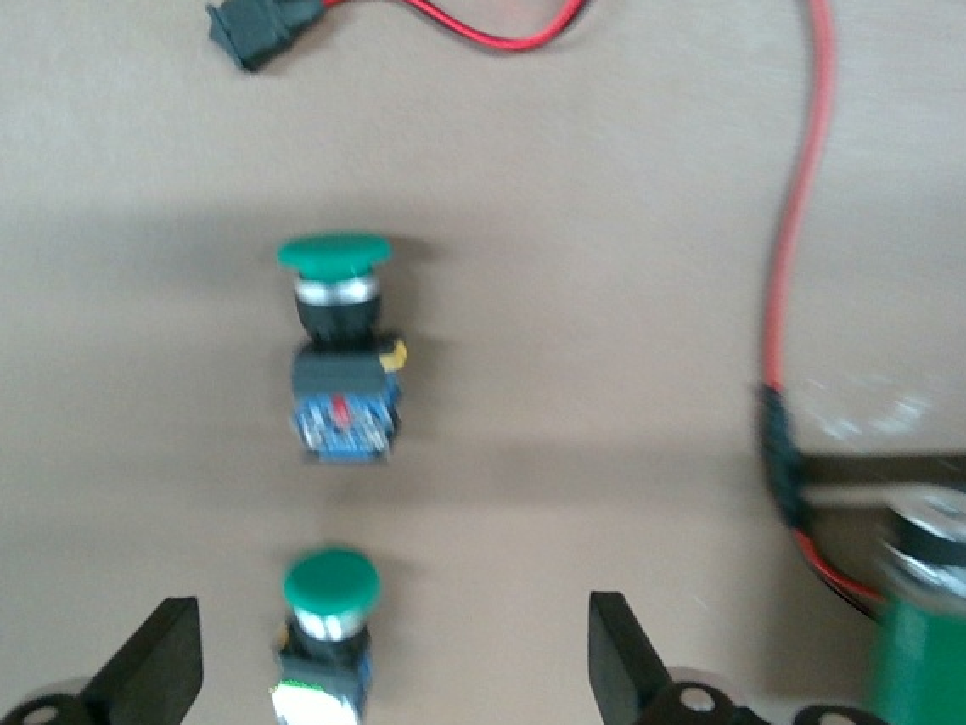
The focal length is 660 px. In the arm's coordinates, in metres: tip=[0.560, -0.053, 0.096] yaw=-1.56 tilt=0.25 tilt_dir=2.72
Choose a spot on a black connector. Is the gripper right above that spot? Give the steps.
Black connector: at (258, 22)
Where the gripper would land: (440, 438)
Error right in the image ~ -0.054 m
Error up in the image ~ 0.150 m
Image right, in the arm's axes = (cos(yaw), sin(yaw)) = (cos(-1.56), sin(-1.56)) = (0.011, -1.000)
Image up, in the arm's axes = (-sin(yaw), cos(yaw)) = (1.000, 0.011)
Move = error right * image right + error up * image up = -0.054 * (0.011, -1.000) + 0.150 * (1.000, 0.011) = (0.149, 0.056) m
Target = tip + move = (0.560, -0.053) + (0.149, 0.056) = (0.709, 0.003) m
Length of the move = sqrt(0.149**2 + 0.056**2) = 0.159 m
Lined up (within 0.02 m)? 0.159 >= 0.02, so no
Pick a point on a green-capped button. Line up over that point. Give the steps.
Green-capped button: at (326, 258)
Where the gripper would land: (440, 438)
Error right in the image ~ -0.032 m
Error up in the image ~ 0.076 m
Image right, in the arm's axes = (cos(yaw), sin(yaw)) = (cos(-1.56), sin(-1.56)) = (0.011, -1.000)
Image up, in the arm's axes = (-sin(yaw), cos(yaw)) = (1.000, 0.011)
Move = error right * image right + error up * image up = -0.032 * (0.011, -1.000) + 0.076 * (1.000, 0.011) = (0.076, 0.033) m
Target = tip + move = (0.560, -0.053) + (0.076, 0.033) = (0.636, -0.020) m
Length of the move = sqrt(0.076**2 + 0.033**2) = 0.083 m
Already lined up (within 0.02 m)? 0.083 >= 0.02, so no
